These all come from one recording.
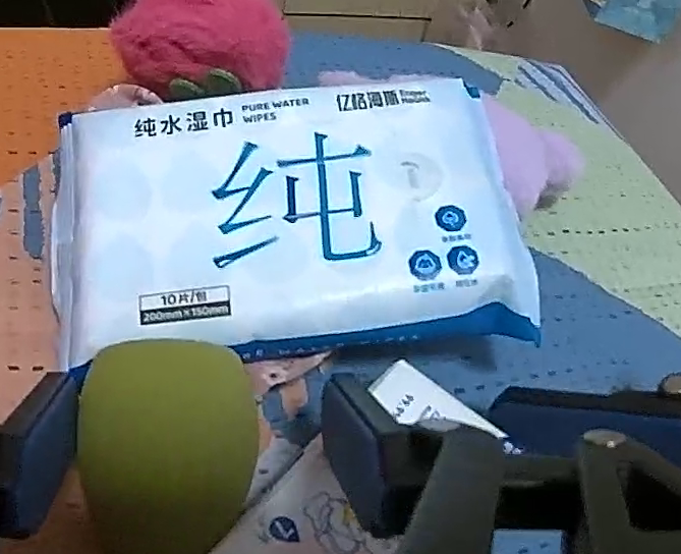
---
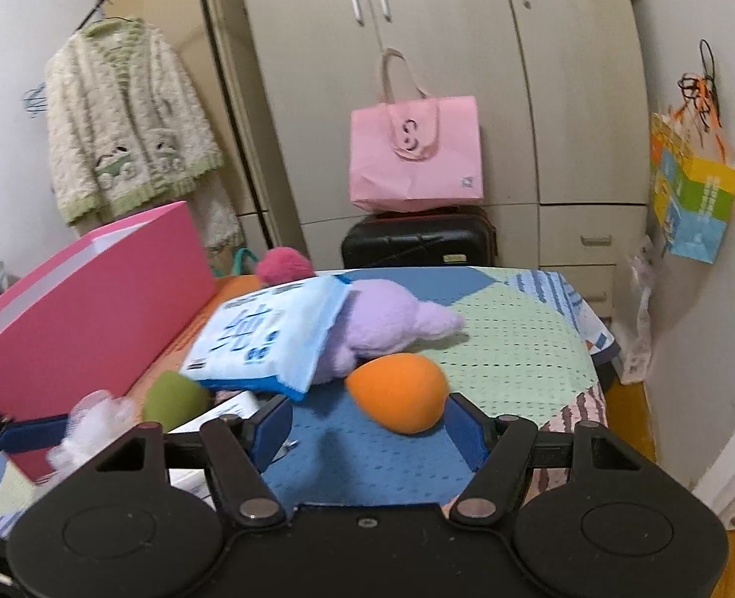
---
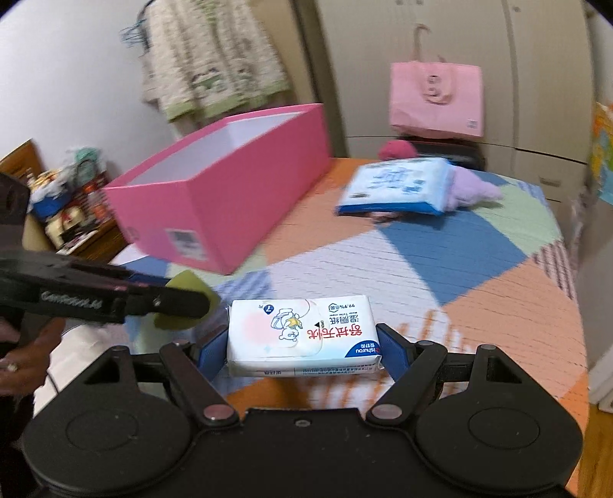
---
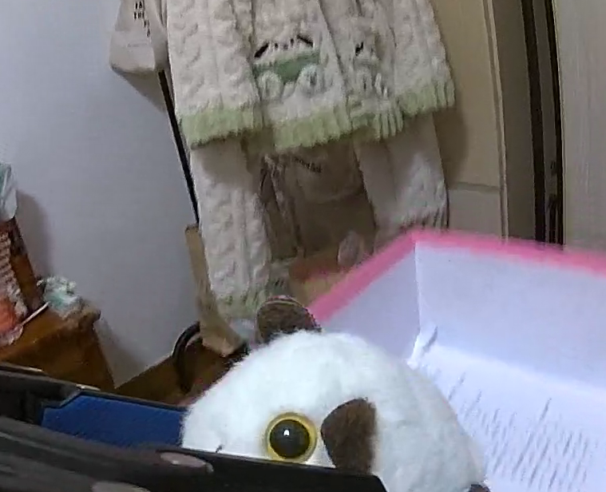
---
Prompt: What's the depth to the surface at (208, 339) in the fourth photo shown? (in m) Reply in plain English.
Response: About 1.614 meters from the camera.

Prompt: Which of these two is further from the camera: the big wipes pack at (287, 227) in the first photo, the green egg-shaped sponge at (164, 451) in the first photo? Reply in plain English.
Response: I'd go with the big wipes pack.

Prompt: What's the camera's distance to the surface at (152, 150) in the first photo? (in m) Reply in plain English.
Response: Its depth is about 0.197 meters.

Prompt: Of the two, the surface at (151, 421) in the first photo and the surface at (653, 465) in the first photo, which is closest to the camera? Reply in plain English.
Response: The surface at (653, 465) in the first photo sits closer.

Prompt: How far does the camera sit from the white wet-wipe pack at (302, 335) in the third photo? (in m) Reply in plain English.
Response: It's about 0.131 meters away.

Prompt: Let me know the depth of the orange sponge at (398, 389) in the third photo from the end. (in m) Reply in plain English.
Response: It's 0.166 meters away.

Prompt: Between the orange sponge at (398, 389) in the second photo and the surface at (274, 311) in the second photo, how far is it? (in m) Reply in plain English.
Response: Estimated: 0.093 meters.

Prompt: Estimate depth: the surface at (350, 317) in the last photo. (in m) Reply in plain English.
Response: Close to 0.405 meters.

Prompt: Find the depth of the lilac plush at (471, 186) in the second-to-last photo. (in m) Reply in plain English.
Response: Maybe 0.269 meters.

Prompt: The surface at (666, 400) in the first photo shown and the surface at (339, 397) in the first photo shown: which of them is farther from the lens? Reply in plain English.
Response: Looks like the surface at (666, 400) in the first photo shown.

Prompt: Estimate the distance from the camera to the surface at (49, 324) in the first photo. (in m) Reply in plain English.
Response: Around 0.194 meters.

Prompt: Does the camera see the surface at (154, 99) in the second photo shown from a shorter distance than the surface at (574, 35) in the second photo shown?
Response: No

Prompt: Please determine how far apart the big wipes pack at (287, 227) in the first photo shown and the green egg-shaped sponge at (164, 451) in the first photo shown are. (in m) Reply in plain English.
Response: About 0.070 meters apart.

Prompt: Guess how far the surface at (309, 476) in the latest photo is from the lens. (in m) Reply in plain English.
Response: Somewhere near 0.091 meters.

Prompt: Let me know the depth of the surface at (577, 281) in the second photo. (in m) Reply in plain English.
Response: About 0.971 meters.

